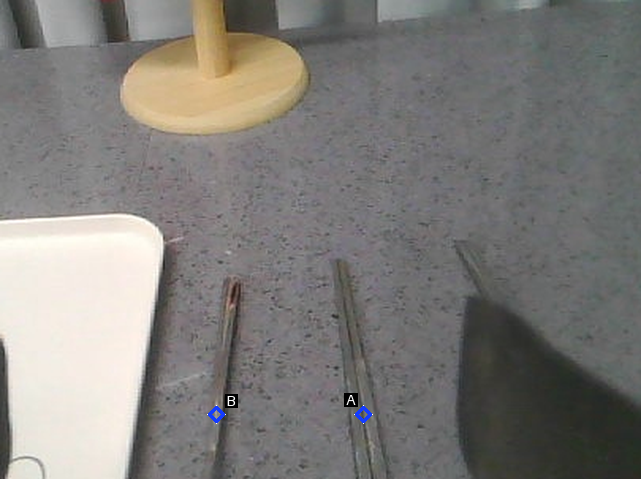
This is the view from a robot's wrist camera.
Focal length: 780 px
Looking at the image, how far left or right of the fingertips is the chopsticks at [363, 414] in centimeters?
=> right: 5.9 cm
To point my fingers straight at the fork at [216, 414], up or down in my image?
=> down
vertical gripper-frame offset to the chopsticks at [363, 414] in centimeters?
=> down: 15.8 cm
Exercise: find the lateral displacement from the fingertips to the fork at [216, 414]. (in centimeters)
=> left: 0.8 cm
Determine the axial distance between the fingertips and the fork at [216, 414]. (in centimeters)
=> 20.0 cm
